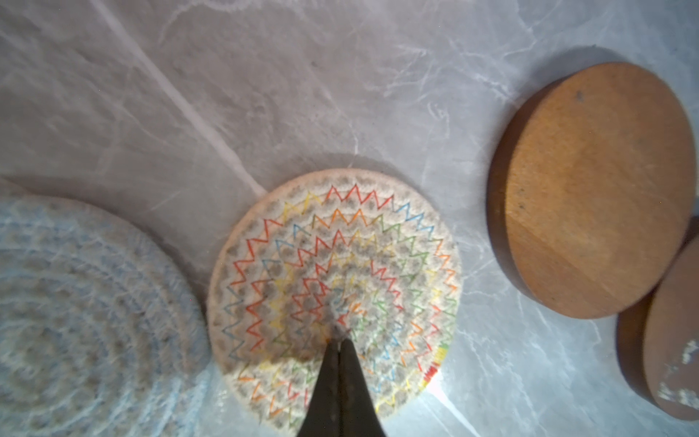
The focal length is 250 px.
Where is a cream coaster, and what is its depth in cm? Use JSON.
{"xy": [338, 260], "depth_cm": 9.3}
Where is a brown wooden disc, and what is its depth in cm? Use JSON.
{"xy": [591, 181], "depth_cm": 11.0}
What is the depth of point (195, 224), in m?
0.092
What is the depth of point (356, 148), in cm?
10.0
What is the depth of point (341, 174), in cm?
9.1
